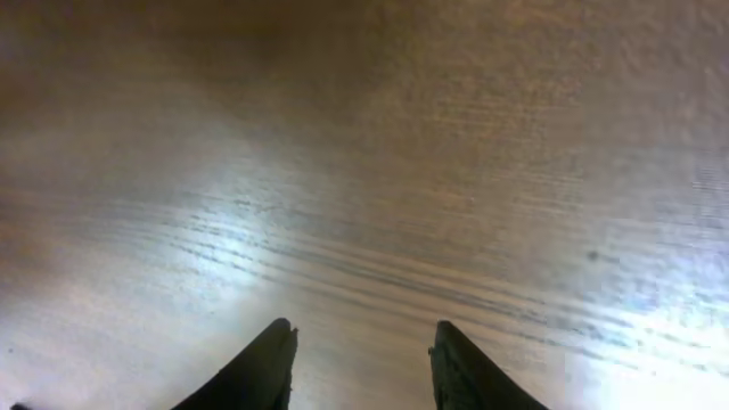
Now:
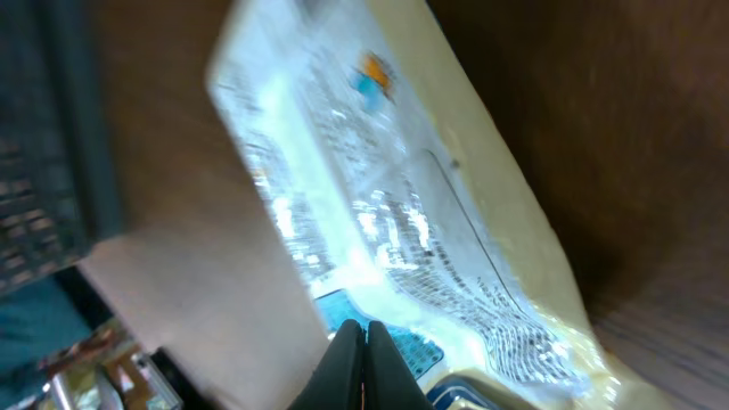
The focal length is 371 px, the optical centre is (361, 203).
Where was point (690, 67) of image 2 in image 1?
[127, 93]
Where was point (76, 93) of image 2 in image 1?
out of view
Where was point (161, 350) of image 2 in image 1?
[16, 407]
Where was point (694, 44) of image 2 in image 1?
[122, 84]
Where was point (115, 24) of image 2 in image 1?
out of view
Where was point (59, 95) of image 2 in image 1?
out of view
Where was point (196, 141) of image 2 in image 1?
out of view
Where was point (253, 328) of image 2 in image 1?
[62, 332]
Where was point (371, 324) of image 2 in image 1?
on the gripper
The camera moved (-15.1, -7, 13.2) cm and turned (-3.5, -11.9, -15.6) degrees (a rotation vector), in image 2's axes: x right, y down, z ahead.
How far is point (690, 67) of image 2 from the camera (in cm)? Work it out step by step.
Match in image 1: (127, 93)
Lens distortion: small
Without the rotation = (127, 93) rotated by (3.5, 11.9, 15.6) degrees = (256, 34)
Shift in x = 256 − 690 = -434 px
Pixels from centre = 256 − 361 = -105 px
Depth = (focal length × move right − pixels from centre × move ahead) ÷ shift = (371 × (-15.1) − (-105) × 13.2) ÷ (-434) = (-5602.1 − (-1386)) ÷ (-434) = -4216.1 ÷ (-434) = 9.7 cm
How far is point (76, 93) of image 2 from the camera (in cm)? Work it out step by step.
Match in image 1: out of view, so can't triangulate
Depth ≈ 35.7 cm
